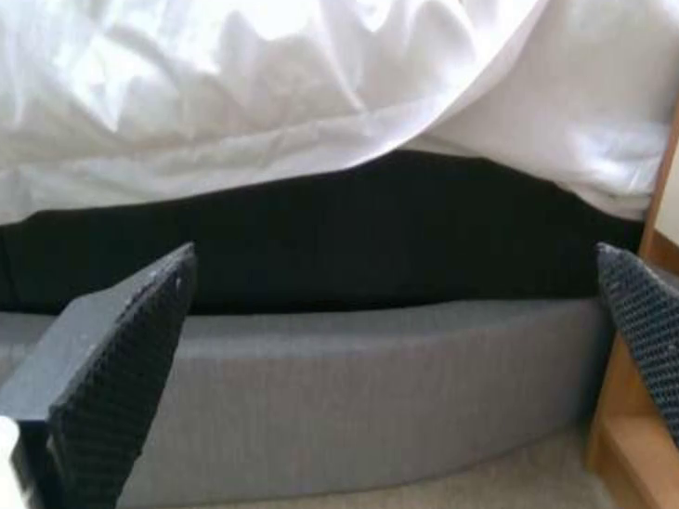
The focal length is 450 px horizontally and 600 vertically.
Order the surface at (176, 3) and the surface at (620, 474) by distance to the camera: which is closest? The surface at (176, 3).
Order the surface at (66, 157) and the surface at (441, 183) by distance to the camera: which is closest? The surface at (66, 157).
Order the surface at (277, 11) and the surface at (527, 278) by distance to the camera: which is closest? The surface at (277, 11).
